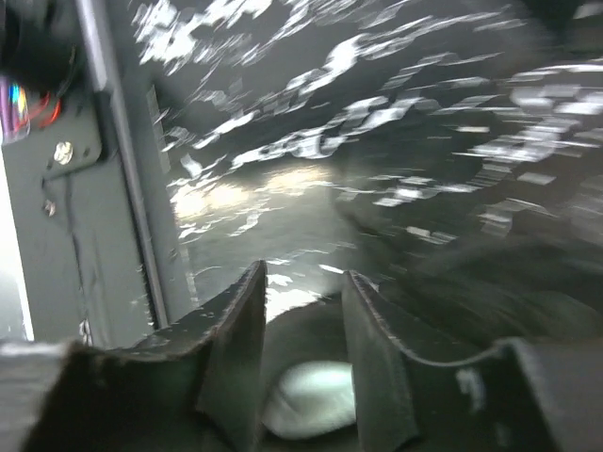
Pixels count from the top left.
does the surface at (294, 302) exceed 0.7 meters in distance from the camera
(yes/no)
No

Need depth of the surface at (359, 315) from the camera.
The camera is 0.098 meters from the surface at (359, 315).

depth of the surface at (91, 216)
0.334 meters from the camera.

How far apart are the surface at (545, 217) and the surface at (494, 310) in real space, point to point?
I get 0.112 meters.

